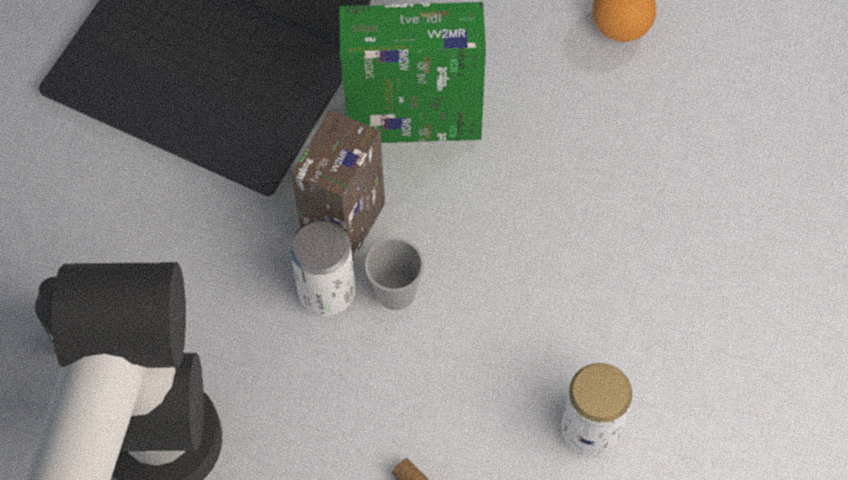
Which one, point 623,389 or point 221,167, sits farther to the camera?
point 221,167

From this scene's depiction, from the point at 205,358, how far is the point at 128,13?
0.47 metres

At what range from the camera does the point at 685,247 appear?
72.02 inches

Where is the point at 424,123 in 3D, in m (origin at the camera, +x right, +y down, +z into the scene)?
(0.001, -0.138, 1.853)

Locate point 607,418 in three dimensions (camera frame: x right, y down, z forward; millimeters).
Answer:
(189, 184, 1612)

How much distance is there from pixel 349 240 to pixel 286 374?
178 mm

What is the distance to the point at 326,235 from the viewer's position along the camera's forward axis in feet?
5.59

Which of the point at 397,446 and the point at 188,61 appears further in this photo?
the point at 188,61

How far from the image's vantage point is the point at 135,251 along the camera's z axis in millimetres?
1833

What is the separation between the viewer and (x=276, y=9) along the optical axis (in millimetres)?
1949

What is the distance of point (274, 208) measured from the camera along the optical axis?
1.86 meters

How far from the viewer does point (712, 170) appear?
6.146 ft

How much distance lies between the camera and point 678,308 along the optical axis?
5.892 ft

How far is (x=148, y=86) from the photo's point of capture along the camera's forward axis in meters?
1.92

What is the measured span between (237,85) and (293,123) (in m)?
0.09

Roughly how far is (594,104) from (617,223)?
16.4cm

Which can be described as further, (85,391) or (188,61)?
(188,61)
